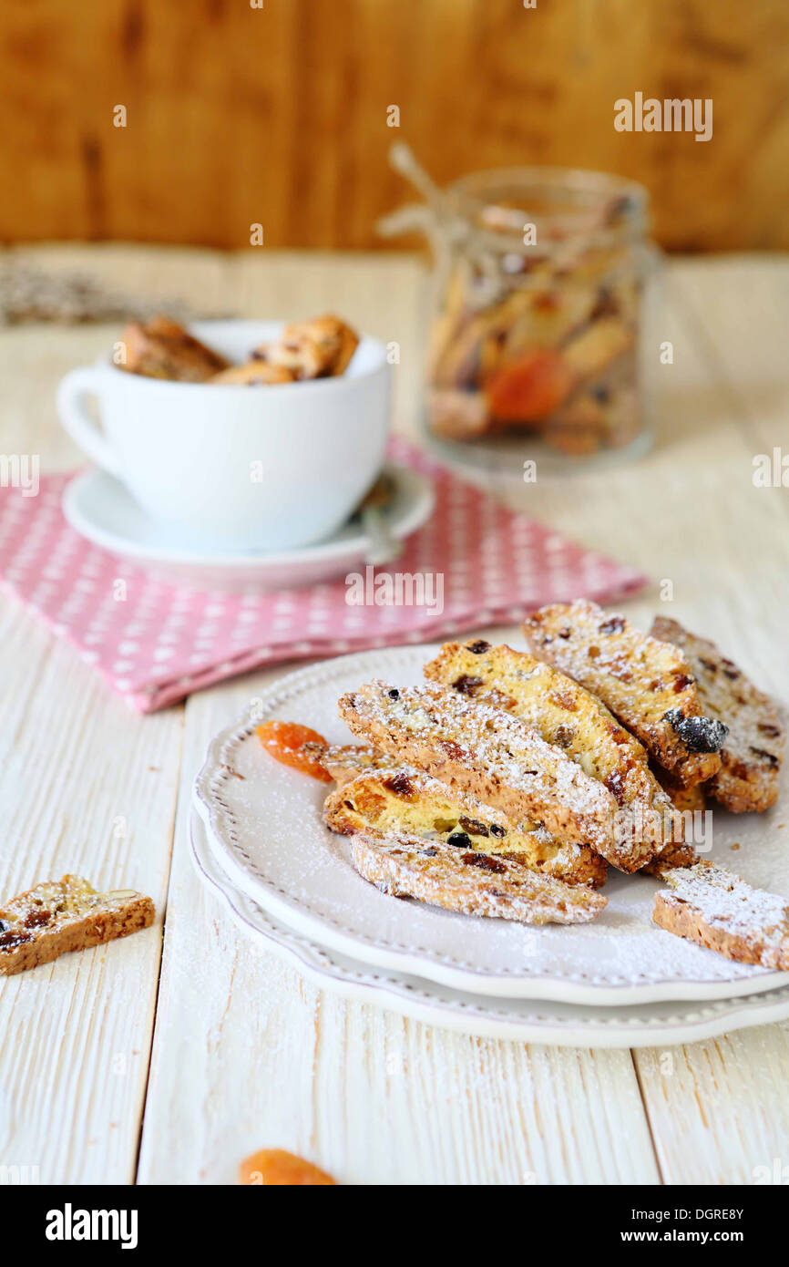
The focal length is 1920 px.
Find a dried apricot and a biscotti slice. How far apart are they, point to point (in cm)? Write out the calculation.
Dried apricot: pixel (281, 1171), depth ~ 51.9 cm
Biscotti slice: pixel (484, 757), depth ~ 58.2 cm
Gap in the image plane ~ 12.2 cm
Depth gap = 58.2 - 51.9 = 6.3 cm
Distance = sqrt(gap in the image plane**2 + depth gap**2) = sqrt(12.2**2 + 6.3**2) = 13.7 cm
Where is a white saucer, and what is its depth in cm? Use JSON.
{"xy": [221, 568], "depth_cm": 75.1}
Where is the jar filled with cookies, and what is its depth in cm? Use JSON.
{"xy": [539, 317], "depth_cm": 88.7}
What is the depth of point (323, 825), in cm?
59.1
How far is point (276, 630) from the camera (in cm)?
74.0
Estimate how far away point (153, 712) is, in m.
0.698
